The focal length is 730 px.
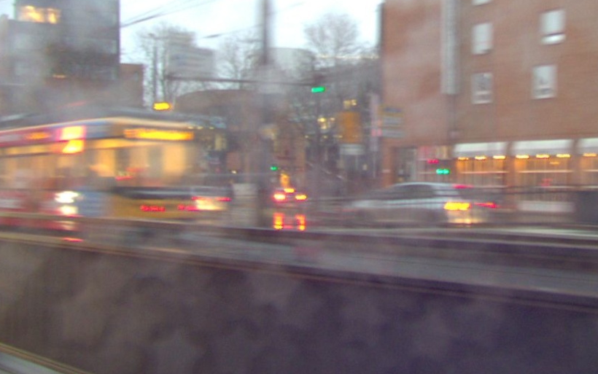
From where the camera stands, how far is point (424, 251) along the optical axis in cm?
1407

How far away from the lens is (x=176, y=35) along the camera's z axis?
26.8 metres

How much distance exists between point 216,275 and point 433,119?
32.9 m

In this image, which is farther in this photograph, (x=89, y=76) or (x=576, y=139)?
(x=89, y=76)

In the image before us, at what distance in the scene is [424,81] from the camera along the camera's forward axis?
43.2 m

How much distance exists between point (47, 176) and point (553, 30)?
89.2 feet

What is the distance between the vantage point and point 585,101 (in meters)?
35.3

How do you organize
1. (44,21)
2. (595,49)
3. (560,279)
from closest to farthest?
(560,279), (595,49), (44,21)

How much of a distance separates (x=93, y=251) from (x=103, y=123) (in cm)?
296

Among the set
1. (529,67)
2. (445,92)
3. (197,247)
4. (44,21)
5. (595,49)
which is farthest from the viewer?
(44,21)

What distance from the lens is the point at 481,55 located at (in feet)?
132

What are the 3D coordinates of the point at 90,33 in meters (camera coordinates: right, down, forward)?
(-21.45, -15.54, 77.69)

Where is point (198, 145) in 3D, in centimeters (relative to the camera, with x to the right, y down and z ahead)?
(-243, -100, 1830)

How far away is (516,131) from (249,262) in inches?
1120

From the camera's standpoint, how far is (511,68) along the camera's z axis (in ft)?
126

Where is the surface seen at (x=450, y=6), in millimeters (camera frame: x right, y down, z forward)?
(665, -765, 3108)

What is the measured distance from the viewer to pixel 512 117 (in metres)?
38.4

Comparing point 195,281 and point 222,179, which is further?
point 195,281

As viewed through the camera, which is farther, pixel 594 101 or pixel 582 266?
pixel 594 101

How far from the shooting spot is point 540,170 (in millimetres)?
44130

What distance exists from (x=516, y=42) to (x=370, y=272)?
29.7 metres

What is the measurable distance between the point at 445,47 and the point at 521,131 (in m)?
6.53

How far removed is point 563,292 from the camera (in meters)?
9.57
